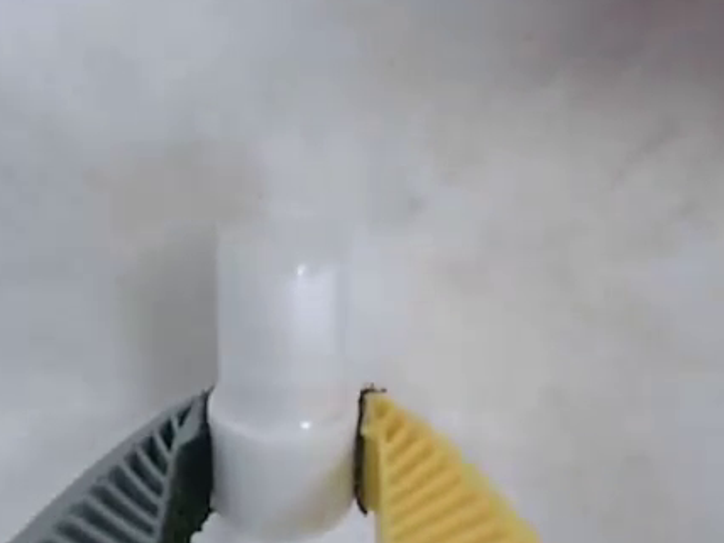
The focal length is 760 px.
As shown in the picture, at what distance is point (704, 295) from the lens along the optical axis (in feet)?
0.46

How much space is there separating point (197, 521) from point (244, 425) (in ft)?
0.05

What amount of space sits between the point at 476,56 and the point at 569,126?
0.02 metres

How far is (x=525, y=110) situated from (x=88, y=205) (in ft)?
0.24

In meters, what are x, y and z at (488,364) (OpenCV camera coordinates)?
(0.023, 0.017, 0.138)

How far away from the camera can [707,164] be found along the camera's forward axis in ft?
0.44

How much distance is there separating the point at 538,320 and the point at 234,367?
0.06 meters

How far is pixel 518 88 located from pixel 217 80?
0.05 meters

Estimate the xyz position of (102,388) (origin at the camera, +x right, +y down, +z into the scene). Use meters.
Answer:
(-0.046, 0.021, 0.132)

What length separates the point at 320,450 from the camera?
0.369 ft

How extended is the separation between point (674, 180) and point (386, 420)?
0.210 feet

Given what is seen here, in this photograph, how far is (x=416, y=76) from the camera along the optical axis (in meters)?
0.13

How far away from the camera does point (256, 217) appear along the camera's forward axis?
0.420 ft

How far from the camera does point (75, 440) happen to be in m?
0.13

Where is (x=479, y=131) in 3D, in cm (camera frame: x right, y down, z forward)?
(1.9, -2.3, 12.9)

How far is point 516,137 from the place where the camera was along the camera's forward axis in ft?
0.43

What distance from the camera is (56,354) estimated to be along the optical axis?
0.424 feet

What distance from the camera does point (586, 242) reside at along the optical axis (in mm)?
135
